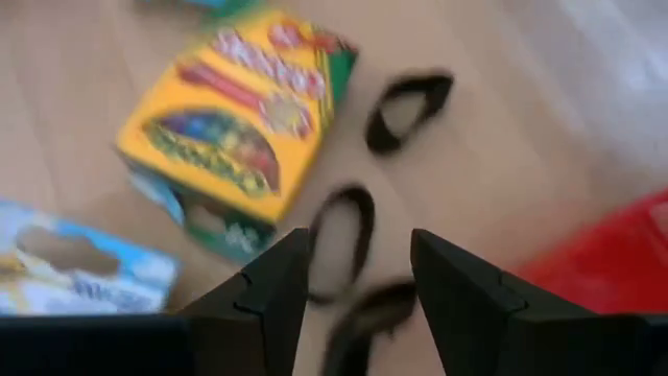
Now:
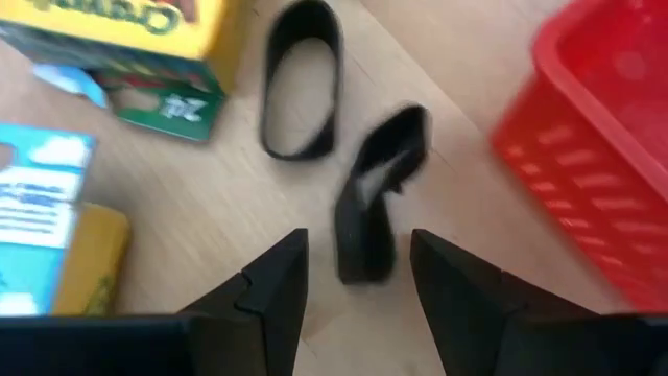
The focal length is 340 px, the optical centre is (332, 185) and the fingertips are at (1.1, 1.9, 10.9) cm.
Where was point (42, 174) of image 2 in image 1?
[136, 285]
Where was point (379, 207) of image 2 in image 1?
[365, 344]
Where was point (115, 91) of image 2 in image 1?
[189, 208]
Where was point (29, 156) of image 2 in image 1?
[130, 269]
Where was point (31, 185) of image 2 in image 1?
[128, 292]
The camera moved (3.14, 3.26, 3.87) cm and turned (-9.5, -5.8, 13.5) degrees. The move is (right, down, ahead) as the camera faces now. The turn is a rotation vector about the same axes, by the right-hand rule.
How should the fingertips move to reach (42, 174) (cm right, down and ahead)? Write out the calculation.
Match in image 1: (136, 285)
Lens distortion: small
With the camera's turn undone = (136, 285) rotated by (9.5, 5.8, -13.5) degrees = (206, 258)
Disparity in x = 206 − 42 = 164 px
Pixels from centre = 206 − 332 = -126 px
Depth = (focal length × move right − pixels from centre × move ahead) ÷ disparity = (340 × 3.14 − (-126) × 3.87) ÷ 164 = (1067.6 − (-487.62)) ÷ 164 = 1555.22 ÷ 164 = 9.5 cm
Right of the camera = (x − centre x) × depth ÷ focal length = (42 − 332) × 9.5 ÷ 340 = -8.1 cm
Down from the camera = (y − centre y) × depth ÷ focal length = (174 − 185) × 9.5 ÷ 340 = -0.3 cm
Offset = (right, down, depth) − fingertips = (-8.1, -0.3, 9.5) − (1.1, 1.9, 10.9) = (-9.2, -2.2, -1.4) cm
Between the fingers? no
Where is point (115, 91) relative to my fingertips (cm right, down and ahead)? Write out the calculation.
Match in image 1: (189, 208)
Lens distortion: small
With the camera's turn undone = (189, 208) rotated by (9.5, 5.8, -13.5) degrees = (231, 180)
Disparity in x = 231 − 115 = 116 px
Pixels from centre = 231 − 332 = -101 px
Depth = (focal length × move right − pixels from centre × move ahead) ÷ disparity = (340 × 3.14 − (-101) × 3.87) ÷ 116 = (1067.6 − (-390.87)) ÷ 116 = 1458.47 ÷ 116 = 12.6 cm
Right of the camera = (x − centre x) × depth ÷ focal length = (115 − 332) × 12.6 ÷ 340 = -8.0 cm
Down from the camera = (y − centre y) × depth ÷ focal length = (91 − 185) × 12.6 ÷ 340 = -3.5 cm
Offset = (right, down, depth) − fingertips = (-8.0, -3.5, 12.6) − (1.1, 1.9, 10.9) = (-9.1, -5.4, 1.7) cm
Between the fingers? no
